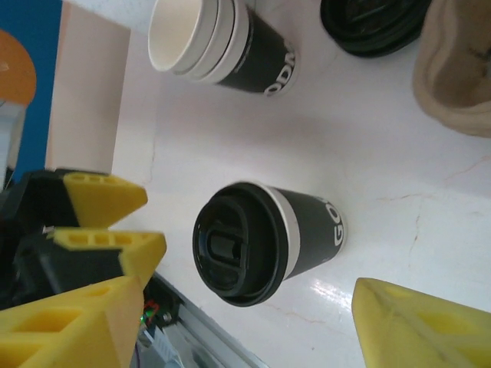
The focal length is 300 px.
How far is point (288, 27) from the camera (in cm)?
35.0
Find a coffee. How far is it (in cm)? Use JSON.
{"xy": [261, 241], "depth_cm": 19.9}
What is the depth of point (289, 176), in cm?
33.6
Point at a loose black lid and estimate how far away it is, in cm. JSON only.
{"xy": [376, 23], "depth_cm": 24.6}
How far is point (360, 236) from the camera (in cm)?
27.4
